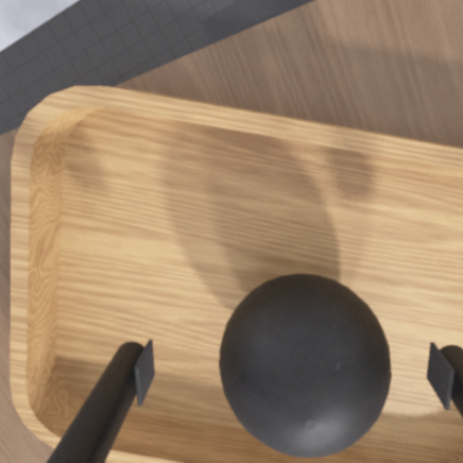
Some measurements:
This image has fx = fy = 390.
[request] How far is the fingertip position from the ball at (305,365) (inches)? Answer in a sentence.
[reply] The ball at (305,365) is located 0.8 inches from the end effector's fingertips.
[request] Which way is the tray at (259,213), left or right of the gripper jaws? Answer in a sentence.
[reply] To center on the tray at (259,213), the arm must translate left.
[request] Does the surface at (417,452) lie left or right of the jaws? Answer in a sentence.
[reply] With respect to the fingers, the surface at (417,452) is located on the right.
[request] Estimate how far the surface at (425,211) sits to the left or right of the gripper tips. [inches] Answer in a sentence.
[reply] Laterally, the surface at (425,211) lies away from the gripper tips by 2.4 inches right.
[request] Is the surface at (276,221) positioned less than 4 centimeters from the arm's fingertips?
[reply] No
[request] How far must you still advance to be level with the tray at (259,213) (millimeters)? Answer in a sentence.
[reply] In the gripper's forward direction, the gap from the tips to the tray at (259,213) measures 44 millimeters.
